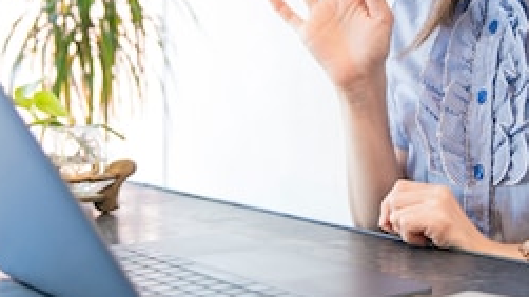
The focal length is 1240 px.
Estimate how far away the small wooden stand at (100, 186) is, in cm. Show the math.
Edge pixels: (64, 175), (133, 174)
Physical size ≈ 8.2 cm
Apparent size = √((133 - 64)² + (175 - 174)²) = 69 px
Depth = focal length · physical size / apparent size = 1240 · 8.2 / 69 = 147.4 cm
